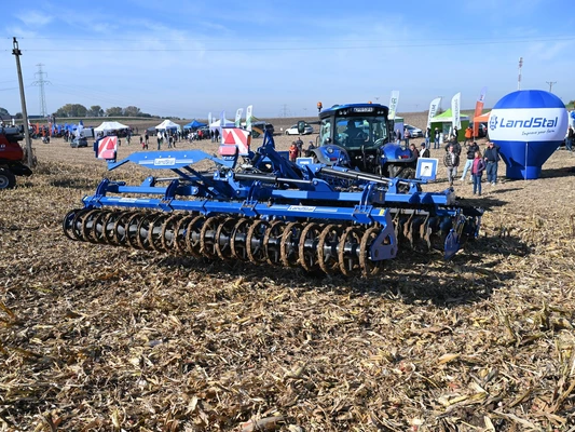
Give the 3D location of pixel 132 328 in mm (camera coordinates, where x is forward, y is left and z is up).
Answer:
(4220, 1271, -922)

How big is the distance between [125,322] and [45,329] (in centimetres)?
63

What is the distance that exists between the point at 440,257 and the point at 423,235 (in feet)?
2.08

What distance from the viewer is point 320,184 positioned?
5.73 metres

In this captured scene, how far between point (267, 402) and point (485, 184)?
1295cm

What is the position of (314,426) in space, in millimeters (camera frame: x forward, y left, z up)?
(2954, -153, -1194)

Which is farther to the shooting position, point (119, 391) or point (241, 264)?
point (241, 264)

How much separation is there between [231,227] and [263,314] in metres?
1.00

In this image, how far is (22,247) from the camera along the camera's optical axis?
6.69 m

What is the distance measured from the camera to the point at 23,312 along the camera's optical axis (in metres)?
4.55

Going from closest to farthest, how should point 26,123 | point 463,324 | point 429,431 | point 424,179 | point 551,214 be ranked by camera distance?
point 429,431 < point 463,324 < point 424,179 < point 551,214 < point 26,123

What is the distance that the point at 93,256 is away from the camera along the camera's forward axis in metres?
6.29

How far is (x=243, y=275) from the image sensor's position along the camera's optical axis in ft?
18.1

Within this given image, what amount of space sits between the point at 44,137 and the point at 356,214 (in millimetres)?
57248

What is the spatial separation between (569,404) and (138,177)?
14347 mm

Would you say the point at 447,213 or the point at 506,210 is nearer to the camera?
the point at 447,213

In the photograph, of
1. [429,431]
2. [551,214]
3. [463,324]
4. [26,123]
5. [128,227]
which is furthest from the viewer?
[26,123]

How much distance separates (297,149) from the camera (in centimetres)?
1682

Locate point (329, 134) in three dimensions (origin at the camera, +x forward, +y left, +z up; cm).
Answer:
(978, -79, 153)

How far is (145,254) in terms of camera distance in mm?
6357

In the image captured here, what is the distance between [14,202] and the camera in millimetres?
10380

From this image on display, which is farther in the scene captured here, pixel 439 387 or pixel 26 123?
pixel 26 123

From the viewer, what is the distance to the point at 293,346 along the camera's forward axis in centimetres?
394
